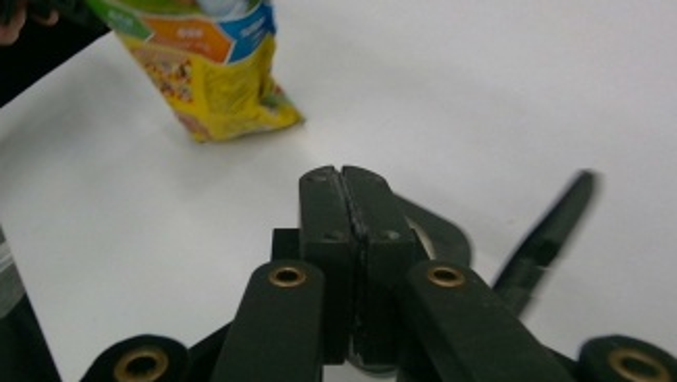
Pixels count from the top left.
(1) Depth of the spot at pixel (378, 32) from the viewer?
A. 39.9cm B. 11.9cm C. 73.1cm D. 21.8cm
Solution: A. 39.9cm
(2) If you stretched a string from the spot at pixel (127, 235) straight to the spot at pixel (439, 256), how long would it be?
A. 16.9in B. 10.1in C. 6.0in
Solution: B. 10.1in
